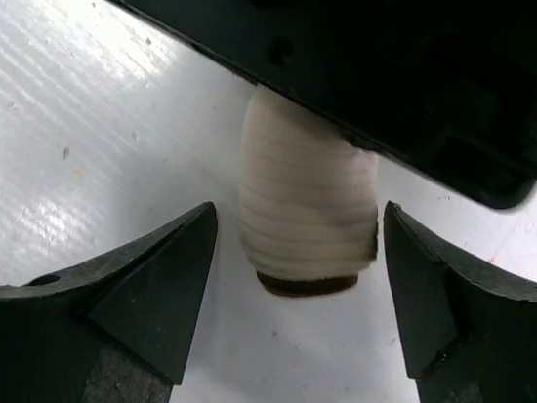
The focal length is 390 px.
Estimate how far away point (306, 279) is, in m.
0.127
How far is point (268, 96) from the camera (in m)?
0.122
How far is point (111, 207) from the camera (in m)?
0.141
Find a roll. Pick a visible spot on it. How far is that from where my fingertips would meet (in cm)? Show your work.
Where the fingertips would meet: at (297, 214), depth ≈ 14.9 cm
Roll: at (306, 203), depth ≈ 12.4 cm
Forward = object depth - fingertip depth = 12.4 - 14.9 = -2.5 cm
Right of the fingertips ≈ 0.4 cm
Down from the fingertips ≈ -0.7 cm
Total distance = √(forward² + right² + down²) = √((-2.5)² + 0.4² + (-0.7)²) = 2.6 cm
